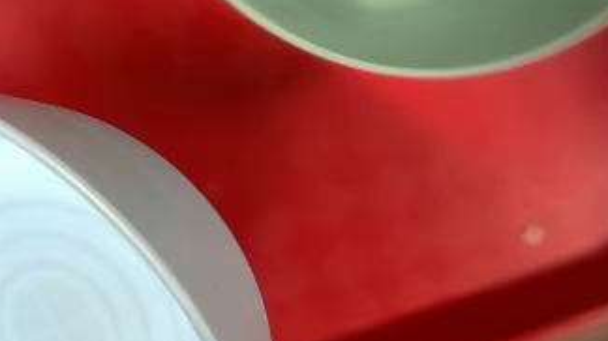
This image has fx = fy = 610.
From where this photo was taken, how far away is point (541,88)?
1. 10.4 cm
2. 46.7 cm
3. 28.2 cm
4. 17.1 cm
4
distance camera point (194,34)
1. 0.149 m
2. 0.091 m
1
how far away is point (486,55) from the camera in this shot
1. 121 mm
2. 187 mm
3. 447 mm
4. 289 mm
1
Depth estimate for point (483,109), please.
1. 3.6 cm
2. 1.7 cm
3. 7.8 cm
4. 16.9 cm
4
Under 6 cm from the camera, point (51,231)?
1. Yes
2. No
2
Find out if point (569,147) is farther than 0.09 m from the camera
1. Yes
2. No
1
